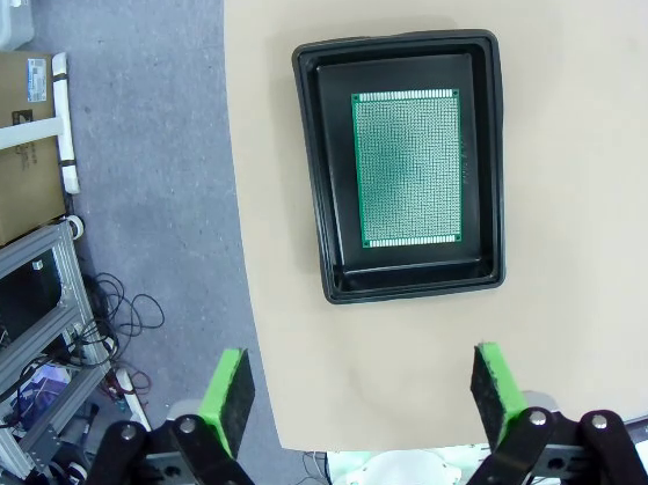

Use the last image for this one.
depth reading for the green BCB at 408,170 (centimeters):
31.2
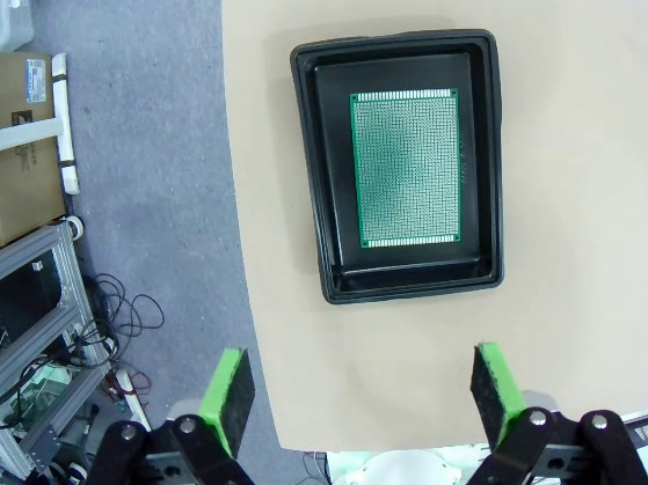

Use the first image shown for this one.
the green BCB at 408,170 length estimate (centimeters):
11.9
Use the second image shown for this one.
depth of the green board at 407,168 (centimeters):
31.1
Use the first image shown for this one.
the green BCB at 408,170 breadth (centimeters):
8.0
